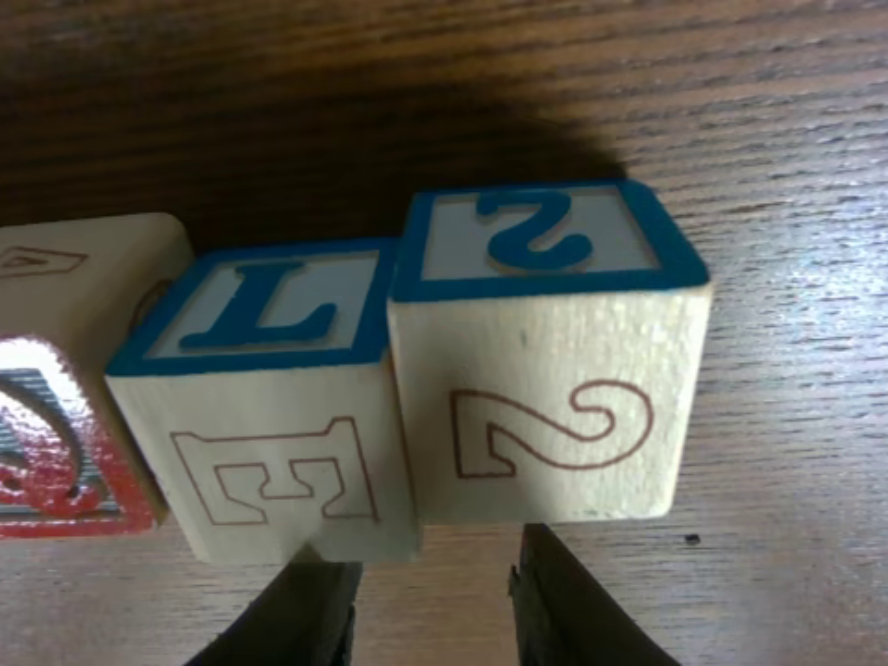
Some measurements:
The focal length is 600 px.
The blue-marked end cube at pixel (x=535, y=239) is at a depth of 2.4 inches.
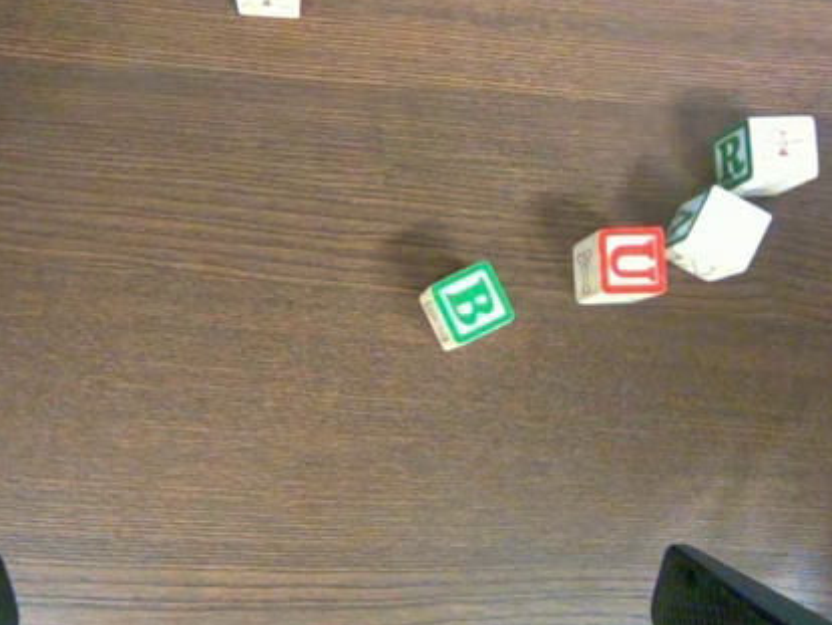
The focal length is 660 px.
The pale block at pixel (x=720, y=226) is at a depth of 11.7 inches.
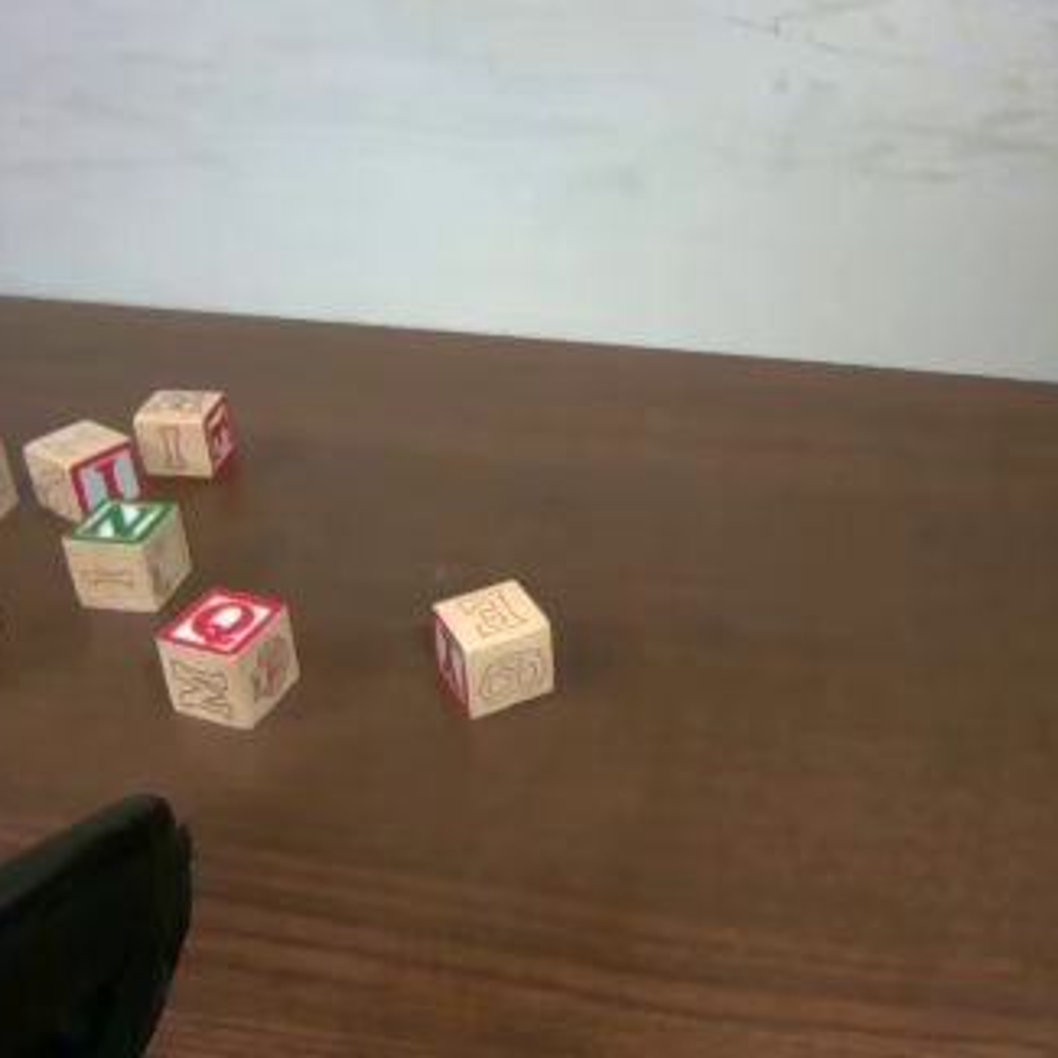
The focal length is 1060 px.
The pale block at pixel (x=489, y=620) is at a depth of 13.8 inches.
